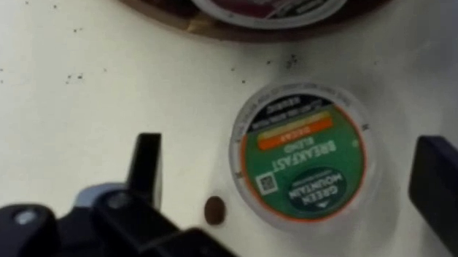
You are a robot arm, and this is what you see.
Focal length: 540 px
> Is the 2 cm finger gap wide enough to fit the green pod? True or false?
False.
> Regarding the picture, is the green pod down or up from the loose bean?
Up.
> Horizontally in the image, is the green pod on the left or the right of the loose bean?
Right.
